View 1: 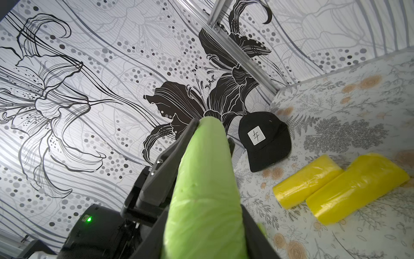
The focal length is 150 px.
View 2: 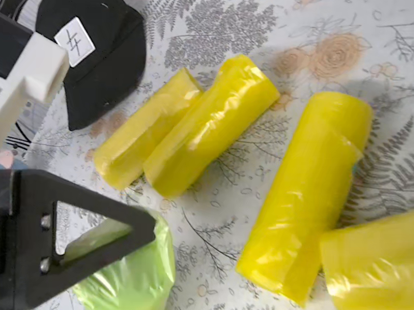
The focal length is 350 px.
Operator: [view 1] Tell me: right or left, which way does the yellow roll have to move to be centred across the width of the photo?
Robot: Left
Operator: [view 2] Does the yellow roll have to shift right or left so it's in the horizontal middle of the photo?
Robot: Left
